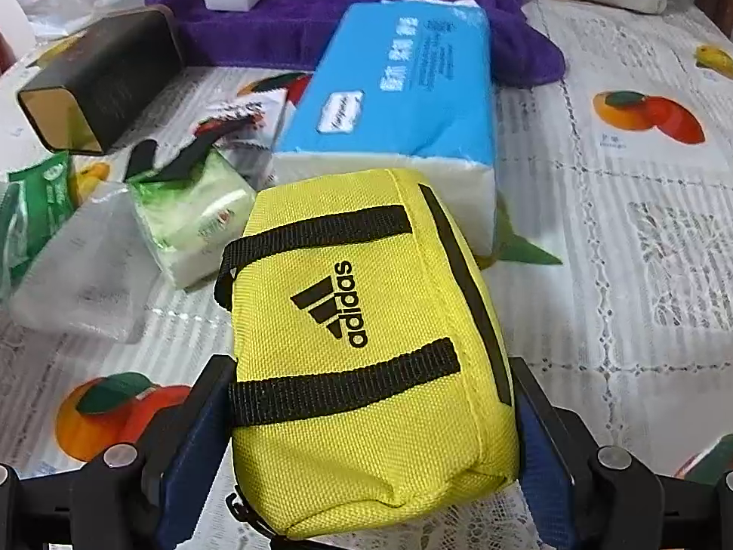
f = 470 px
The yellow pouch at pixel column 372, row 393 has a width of 6 cm.
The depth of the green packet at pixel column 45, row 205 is 26 cm.
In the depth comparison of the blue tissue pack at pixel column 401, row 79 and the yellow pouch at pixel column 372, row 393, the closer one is the yellow pouch.
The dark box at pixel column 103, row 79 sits 27 cm from the camera.
